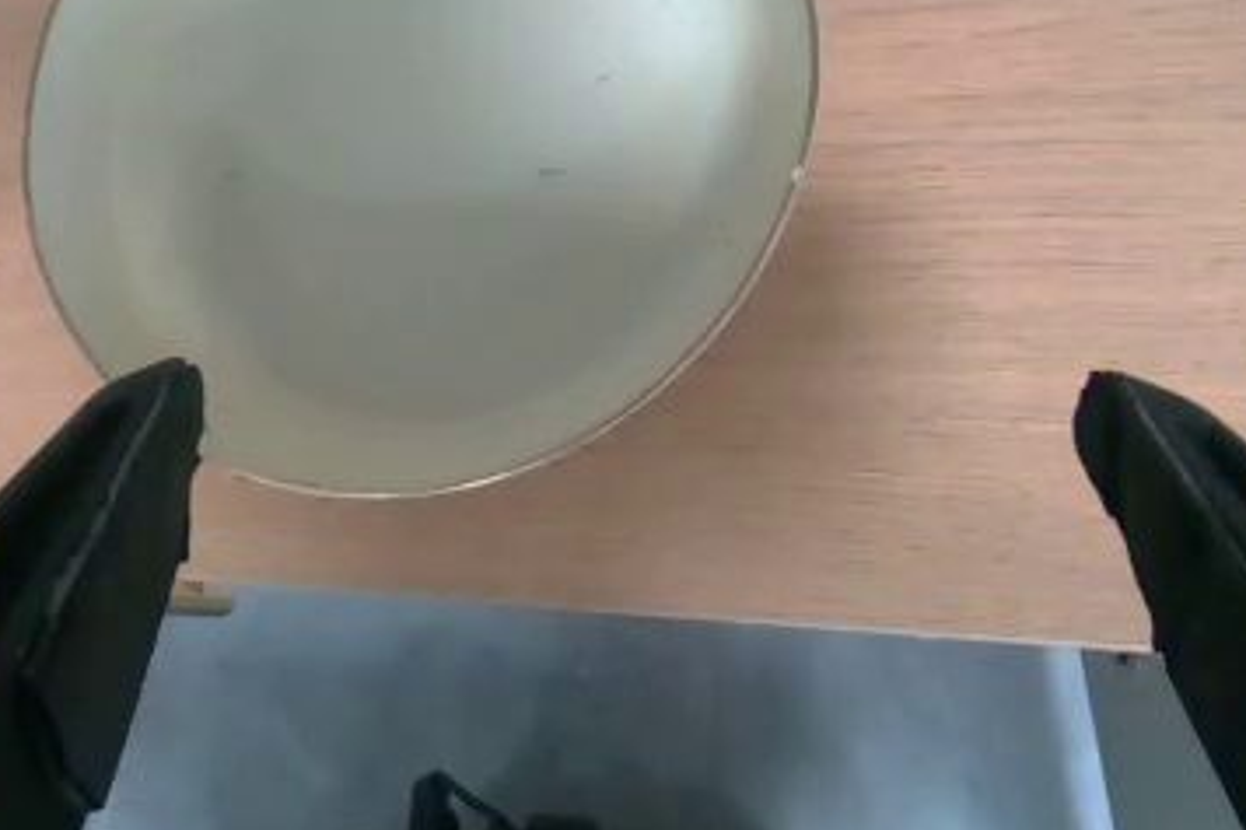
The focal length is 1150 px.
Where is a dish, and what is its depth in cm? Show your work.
Location: (428, 134)
Edge pixels: (26, 150), (806, 150)
Apparent span = 806 − 26 = 780 px
Real span ≈ 14.5 cm
Distance from the camera = focal length × real span ÷ apparent span = 1150 × 14.5 ÷ 780 = 21.4 cm
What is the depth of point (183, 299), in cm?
22.9
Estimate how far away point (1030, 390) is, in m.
0.199
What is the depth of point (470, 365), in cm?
21.8
